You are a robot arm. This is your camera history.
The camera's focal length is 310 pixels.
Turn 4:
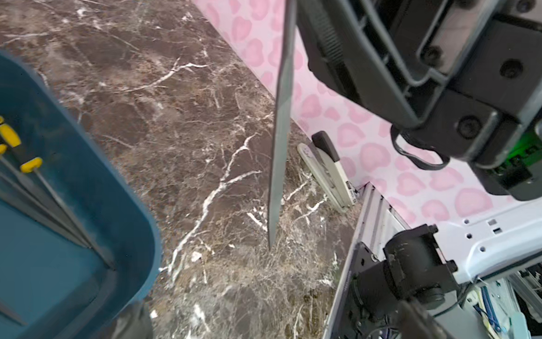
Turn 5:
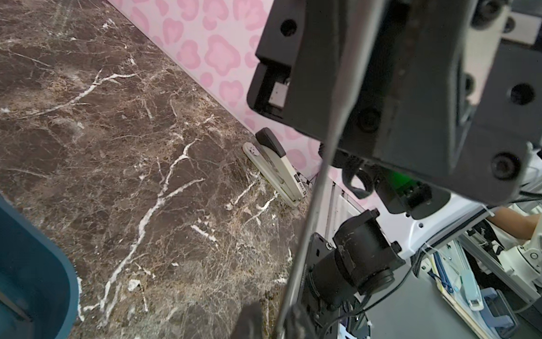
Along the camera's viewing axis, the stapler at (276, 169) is 60.9 cm out.
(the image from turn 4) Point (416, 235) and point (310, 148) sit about 27.0 cm from each other.
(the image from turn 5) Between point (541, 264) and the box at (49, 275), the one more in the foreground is the box at (49, 275).
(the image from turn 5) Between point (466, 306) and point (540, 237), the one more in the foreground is point (466, 306).
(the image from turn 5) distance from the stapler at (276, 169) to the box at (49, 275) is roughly 40.9 cm
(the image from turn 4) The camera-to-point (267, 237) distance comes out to 44.8 cm.
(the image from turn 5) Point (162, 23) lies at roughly 72.9 cm from the camera.
